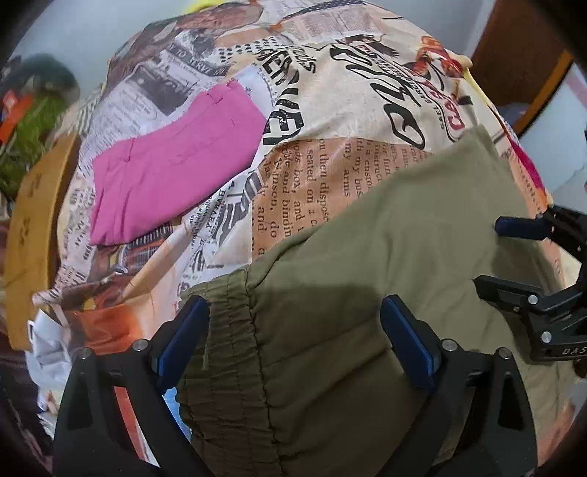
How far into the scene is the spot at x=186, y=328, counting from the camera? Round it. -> approx. 3 inches
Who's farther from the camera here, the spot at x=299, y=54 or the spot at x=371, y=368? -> the spot at x=299, y=54
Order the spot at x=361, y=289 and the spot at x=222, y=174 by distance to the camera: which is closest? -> the spot at x=361, y=289
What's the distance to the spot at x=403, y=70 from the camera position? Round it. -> approx. 9 inches
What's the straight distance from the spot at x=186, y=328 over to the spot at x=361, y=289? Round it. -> approx. 3 inches
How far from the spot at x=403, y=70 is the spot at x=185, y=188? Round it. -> approx. 13 inches
